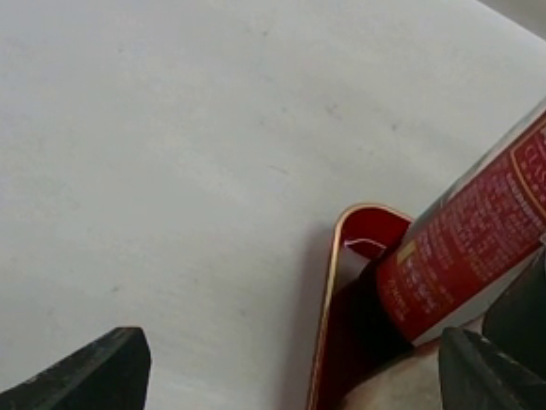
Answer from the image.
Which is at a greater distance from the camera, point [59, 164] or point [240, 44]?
point [240, 44]

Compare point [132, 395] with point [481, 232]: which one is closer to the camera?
point [132, 395]

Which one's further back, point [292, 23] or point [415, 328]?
point [292, 23]

